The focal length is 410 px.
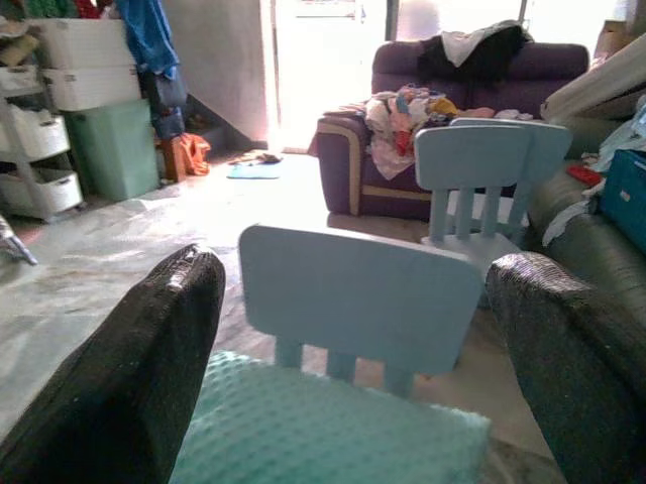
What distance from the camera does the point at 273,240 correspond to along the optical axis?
632mm

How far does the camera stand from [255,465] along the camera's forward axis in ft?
1.570

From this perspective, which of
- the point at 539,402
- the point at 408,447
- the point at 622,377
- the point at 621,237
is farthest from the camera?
the point at 621,237

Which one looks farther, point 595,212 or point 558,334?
point 595,212

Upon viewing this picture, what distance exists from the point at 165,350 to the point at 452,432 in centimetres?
55.5

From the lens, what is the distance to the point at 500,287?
3.87 inches

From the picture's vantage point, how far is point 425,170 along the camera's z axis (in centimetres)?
124.9

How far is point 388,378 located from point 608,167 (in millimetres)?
1208

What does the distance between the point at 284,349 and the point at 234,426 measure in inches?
6.91

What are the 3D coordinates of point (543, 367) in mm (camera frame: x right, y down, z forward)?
(42, 25, 79)

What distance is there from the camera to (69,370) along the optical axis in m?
0.061

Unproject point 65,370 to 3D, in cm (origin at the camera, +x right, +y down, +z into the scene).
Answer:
(-4.0, 2.1, 6.4)

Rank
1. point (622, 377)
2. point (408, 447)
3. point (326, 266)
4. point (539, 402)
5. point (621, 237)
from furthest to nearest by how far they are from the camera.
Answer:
point (621, 237) → point (326, 266) → point (408, 447) → point (539, 402) → point (622, 377)

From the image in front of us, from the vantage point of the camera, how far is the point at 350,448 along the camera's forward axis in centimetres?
48.9

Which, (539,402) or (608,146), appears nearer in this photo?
(539,402)

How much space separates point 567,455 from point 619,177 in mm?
1237

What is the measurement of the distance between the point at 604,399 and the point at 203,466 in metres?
0.526

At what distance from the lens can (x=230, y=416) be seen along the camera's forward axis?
538 millimetres

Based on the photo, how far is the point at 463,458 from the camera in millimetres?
499

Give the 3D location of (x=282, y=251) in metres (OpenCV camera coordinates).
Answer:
(-0.064, 0.020, 0.632)

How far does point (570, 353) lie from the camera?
0.231ft

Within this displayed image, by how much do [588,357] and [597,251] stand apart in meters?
1.156

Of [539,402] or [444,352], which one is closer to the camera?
[539,402]
